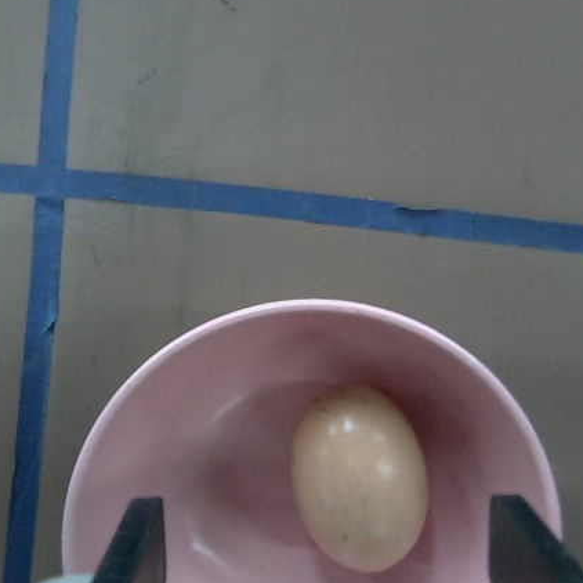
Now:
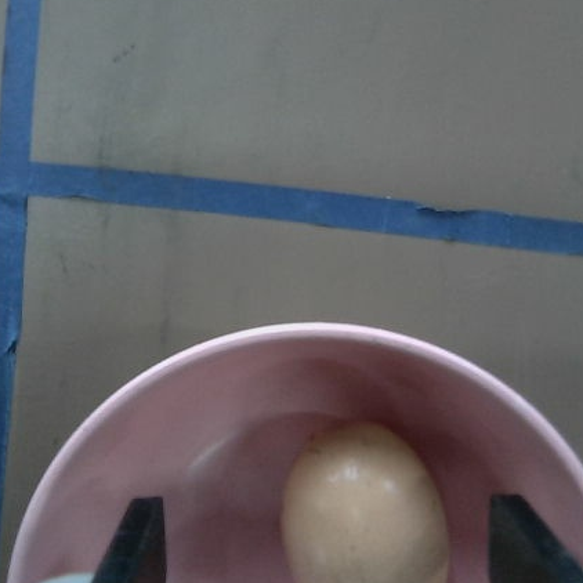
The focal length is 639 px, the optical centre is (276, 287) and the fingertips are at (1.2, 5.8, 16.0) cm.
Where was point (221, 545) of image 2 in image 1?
[234, 491]
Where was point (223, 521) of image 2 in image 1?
[235, 471]
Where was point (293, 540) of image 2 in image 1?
[300, 481]
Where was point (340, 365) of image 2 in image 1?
[335, 338]
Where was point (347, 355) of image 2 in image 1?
[341, 329]
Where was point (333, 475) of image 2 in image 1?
[335, 429]
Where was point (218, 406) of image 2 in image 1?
[230, 374]
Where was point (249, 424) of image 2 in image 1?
[257, 390]
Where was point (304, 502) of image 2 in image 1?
[310, 451]
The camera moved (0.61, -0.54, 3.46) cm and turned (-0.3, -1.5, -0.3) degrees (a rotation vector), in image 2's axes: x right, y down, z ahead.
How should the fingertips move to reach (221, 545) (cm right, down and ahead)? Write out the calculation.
Same point in image 1: (234, 491)
Lens distortion: small
Corrected for the turn = (234, 491) rotated by (0.3, 1.5, 0.3) degrees = (250, 487)
Shift in y = 487 - 545 = -58 px
Pixels from centre = 487 - 287 = 200 px
Depth = (focal length × move down - pixels from centre × move ahead) / shift = (639 × (-0.54) - 200 × 3.46) / (-58) = (-345.06 - 692) / (-58) = -1037.06 / (-58) = 17.9 cm
Right of the camera = (x - centre x) × depth / focal length = (221 - 276) × 17.9 / 639 = -1.5 cm
Down from the camera = (y - centre y) × depth / focal length = (545 - 287) × 17.9 / 639 = 7.2 cm
Offset = (right, down, depth) - fingertips = (-1.5, 7.2, 17.9) - (1.2, 5.8, 16.0) = (-2.7, 1.4, 1.9) cm
Between the fingers? no
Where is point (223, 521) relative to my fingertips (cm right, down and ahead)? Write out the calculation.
Same point in image 1: (235, 471)
Lens distortion: small
Corrected for the turn = (235, 471) rotated by (0.3, 1.5, 0.3) degrees = (251, 467)
Shift in y = 467 - 521 = -54 px
Pixels from centre = 467 - 287 = 180 px
Depth = (focal length × move down - pixels from centre × move ahead) / shift = (639 × (-0.54) - 180 × 3.46) / (-54) = (-345.06 - 622.8) / (-54) = -967.86 / (-54) = 17.9 cm
Right of the camera = (x - centre x) × depth / focal length = (223 - 276) × 17.9 / 639 = -1.5 cm
Down from the camera = (y - centre y) × depth / focal length = (521 - 287) × 17.9 / 639 = 6.6 cm
Offset = (right, down, depth) - fingertips = (-1.5, 6.6, 17.9) - (1.2, 5.8, 16.0) = (-2.7, 0.8, 1.9) cm
Between the fingers? no
